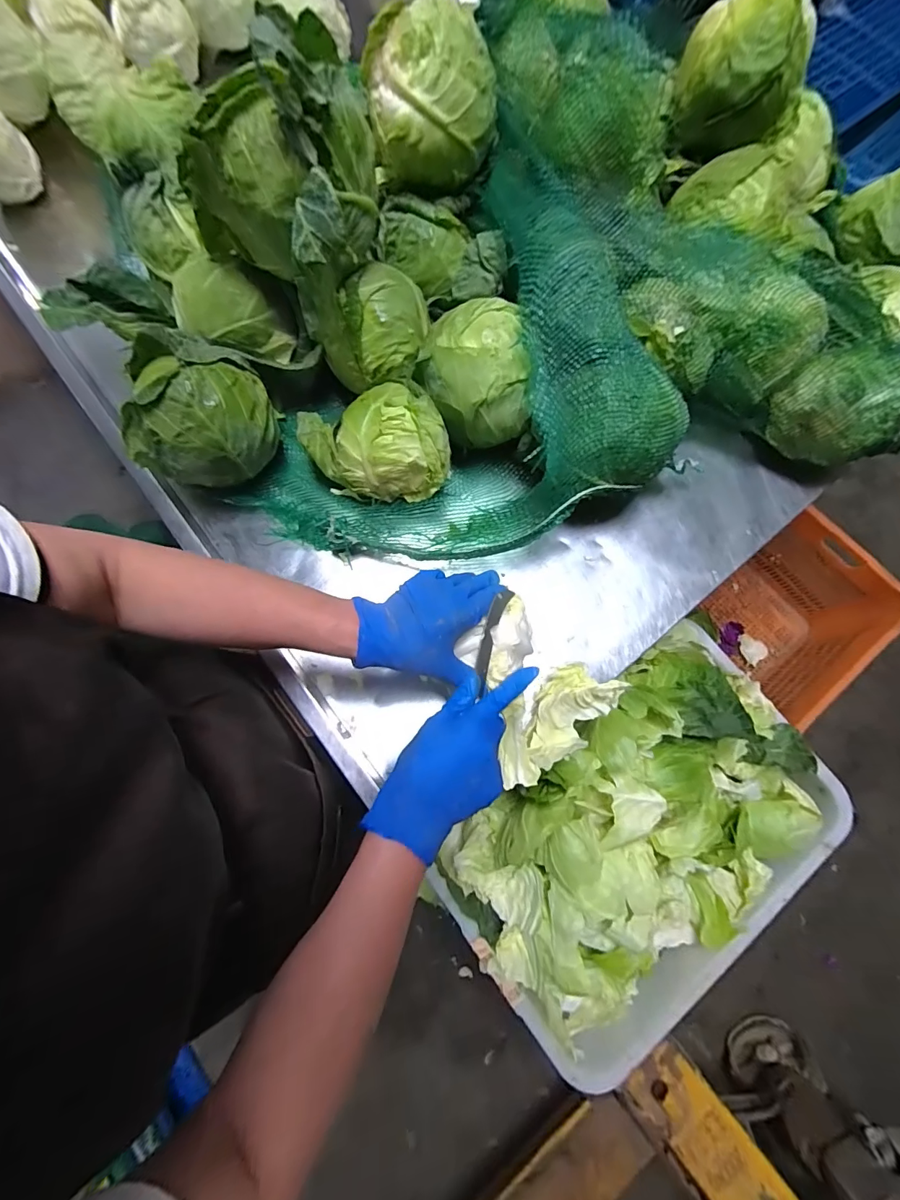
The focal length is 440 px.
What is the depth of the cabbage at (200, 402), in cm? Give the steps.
Endpoints: (121, 411), (276, 411)
Physical span ≈ 17.9 cm
Apparent span = 276 - 121 = 155 px
Distance = focal length × physical span / apparent span = 440 × 17.9 / 155 = 50.8 cm
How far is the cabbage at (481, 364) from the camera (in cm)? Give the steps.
Endpoints: (474, 298), (474, 450)
Physical span ≈ 18.1 cm
Apparent span = 450 - 298 = 152 px
Distance = focal length × physical span / apparent span = 440 × 18.1 / 152 = 52.4 cm
